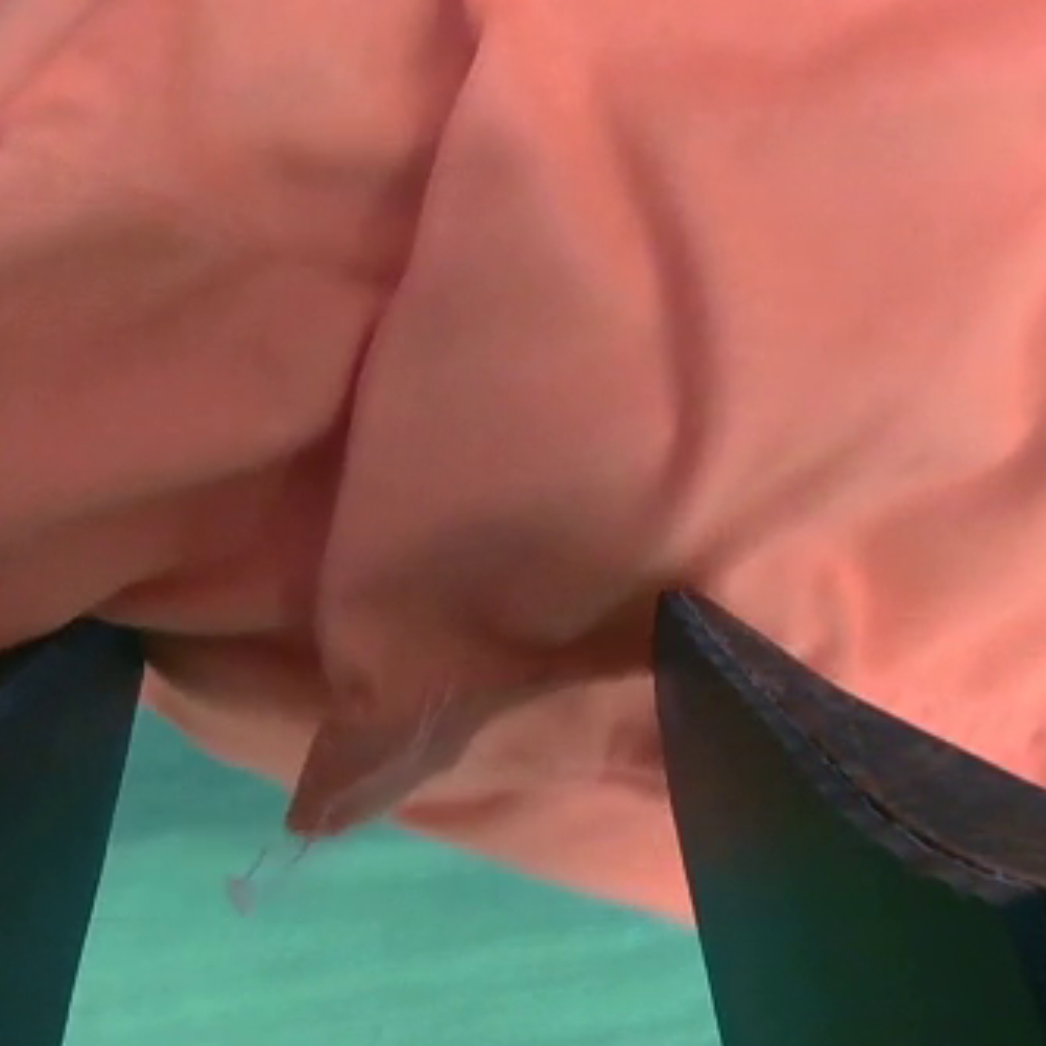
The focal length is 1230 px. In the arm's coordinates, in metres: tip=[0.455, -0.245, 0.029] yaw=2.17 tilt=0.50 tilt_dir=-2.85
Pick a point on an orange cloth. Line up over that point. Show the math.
Orange cloth: at (483, 183)
Where the gripper would land: (392, 617)
Offset right in the image ≈ 0.009 m
Offset up in the image ≈ 0.053 m
Image right, in the arm's axes = (cos(yaw), sin(yaw)) = (cos(2.17), sin(2.17)) = (-0.564, 0.826)
Image up, in the arm's axes = (-sin(yaw), cos(yaw)) = (-0.826, -0.564)
Move = offset right · image right + offset up · image up = 0.009 · (-0.564, 0.826) + 0.053 · (-0.826, -0.564) = (-0.049, -0.022) m
Target = tip + move = (0.455, -0.245) + (-0.049, -0.022) = (0.406, -0.267) m
Distance to move = √((-0.049)² + (-0.022)²) = 0.054 m
Lined up to begin with (within 0.02 m)? 0.054 ≥ 0.02, so no
